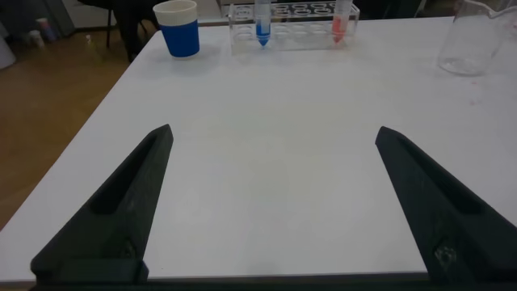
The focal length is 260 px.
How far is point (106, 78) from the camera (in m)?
1.979
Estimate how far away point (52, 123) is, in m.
1.592
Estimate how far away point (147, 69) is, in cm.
48.4
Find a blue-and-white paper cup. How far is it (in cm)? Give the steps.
Pixel: (180, 39)
Edges: (161, 29), (197, 27)
Span in pixels = √((197 - 161)² + (29 - 27)²) = 36 px
Real span ≈ 6.4 cm
Distance from the camera = focal length × real span / span in pixels = 260 × 6.4 / 36 = 46.2 cm
